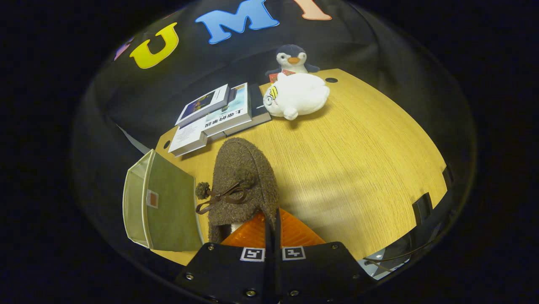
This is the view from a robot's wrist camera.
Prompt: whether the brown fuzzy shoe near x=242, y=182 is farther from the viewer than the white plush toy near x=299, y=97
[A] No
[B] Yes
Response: [A]

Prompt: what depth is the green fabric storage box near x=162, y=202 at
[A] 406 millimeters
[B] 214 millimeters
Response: [B]

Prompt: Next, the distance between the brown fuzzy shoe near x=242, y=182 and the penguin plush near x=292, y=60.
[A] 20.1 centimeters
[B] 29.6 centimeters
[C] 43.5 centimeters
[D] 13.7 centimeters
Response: [C]

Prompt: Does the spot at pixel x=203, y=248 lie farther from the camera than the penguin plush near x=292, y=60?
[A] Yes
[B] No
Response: [B]

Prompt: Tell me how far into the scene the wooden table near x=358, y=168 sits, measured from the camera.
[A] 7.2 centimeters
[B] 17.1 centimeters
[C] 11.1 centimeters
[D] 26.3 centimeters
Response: [D]

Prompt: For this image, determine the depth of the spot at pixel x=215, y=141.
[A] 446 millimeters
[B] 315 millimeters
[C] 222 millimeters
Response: [A]

